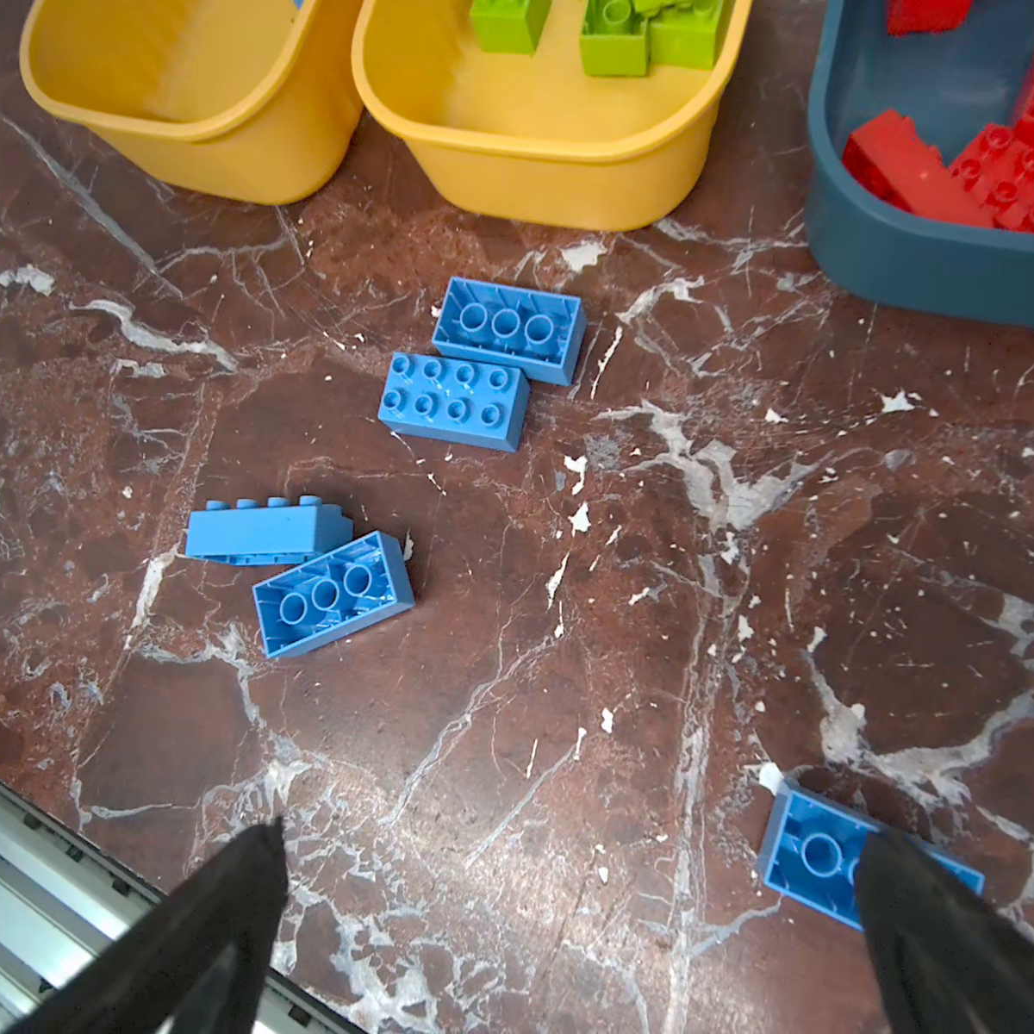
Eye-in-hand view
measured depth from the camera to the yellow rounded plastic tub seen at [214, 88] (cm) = 35
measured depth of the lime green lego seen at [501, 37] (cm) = 31
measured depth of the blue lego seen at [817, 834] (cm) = 20
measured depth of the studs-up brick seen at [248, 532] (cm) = 26
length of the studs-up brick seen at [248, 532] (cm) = 7
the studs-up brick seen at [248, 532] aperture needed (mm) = 26
